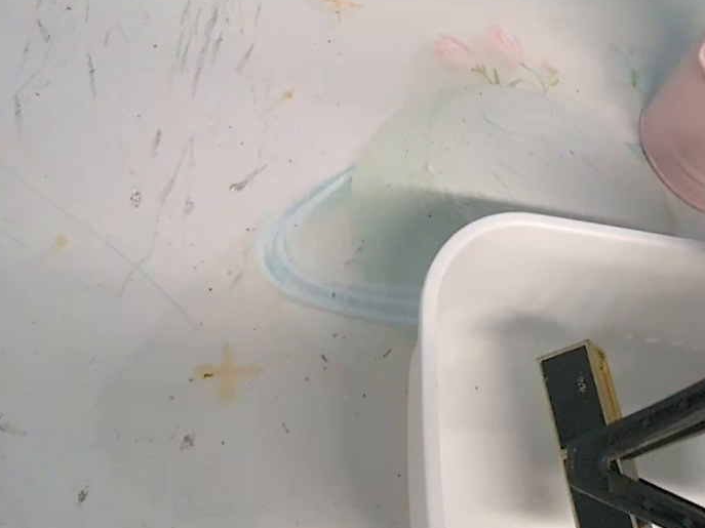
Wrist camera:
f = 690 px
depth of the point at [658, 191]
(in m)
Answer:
That's 0.388 m.
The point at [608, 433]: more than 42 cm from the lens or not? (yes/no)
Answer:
no
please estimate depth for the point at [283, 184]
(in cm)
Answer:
The depth is 33.9 cm.
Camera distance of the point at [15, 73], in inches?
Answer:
Approximately 13.5 in.
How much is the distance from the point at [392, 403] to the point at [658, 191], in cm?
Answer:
That's roughly 21.3 cm.
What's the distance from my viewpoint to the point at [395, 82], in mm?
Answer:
The point at [395, 82] sits about 384 mm away.
